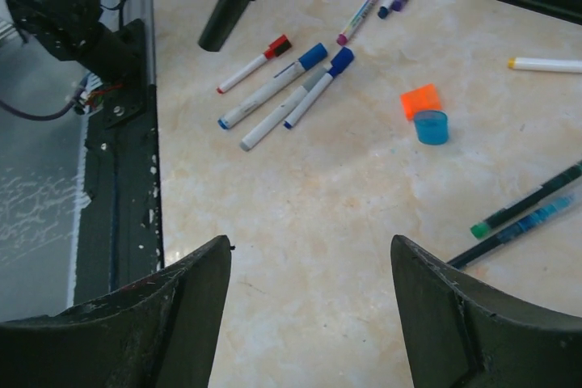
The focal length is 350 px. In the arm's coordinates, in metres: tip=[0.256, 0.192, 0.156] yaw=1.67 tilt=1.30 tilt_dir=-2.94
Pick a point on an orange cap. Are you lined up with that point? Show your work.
Orange cap: pixel (419, 100)
Where the gripper would land if lowered vertically: (376, 292)
Gap right in the picture ≈ 0.051 m
Gap up in the picture ≈ 0.160 m
Picture right, in the arm's axes = (cos(yaw), sin(yaw)) = (cos(1.67), sin(1.67)) = (-0.099, 0.995)
Picture up, in the arm's axes = (-sin(yaw), cos(yaw)) = (-0.995, -0.099)
Move = gap right * picture right + gap up * picture up = 0.051 * (-0.099, 0.995) + 0.160 * (-0.995, -0.099) = (-0.164, 0.035) m
Goal = tip + move = (0.256, 0.192) + (-0.164, 0.035) = (0.092, 0.227) m
Distance to move = sqrt((-0.164)^2 + 0.035^2) = 0.168 m
Lined up (within 0.02 m)? 0.168 >= 0.02, so no
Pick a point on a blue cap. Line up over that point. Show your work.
Blue cap: pixel (311, 58)
Where the gripper would land if lowered vertically: (376, 292)
Gap right in the picture ≈ -0.053 m
Gap up in the picture ≈ 0.245 m
Picture right, in the arm's axes = (cos(yaw), sin(yaw)) = (cos(1.67), sin(1.67)) = (-0.099, 0.995)
Picture up, in the arm's axes = (-sin(yaw), cos(yaw)) = (-0.995, -0.099)
Move = gap right * picture right + gap up * picture up = -0.053 * (-0.099, 0.995) + 0.245 * (-0.995, -0.099) = (-0.239, -0.077) m
Goal = tip + move = (0.256, 0.192) + (-0.239, -0.077) = (0.017, 0.115) m
Distance to move = sqrt((-0.239)^2 + (-0.077)^2) = 0.251 m
Lined up before the move (within 0.02 m)? 0.251 >= 0.02, so no
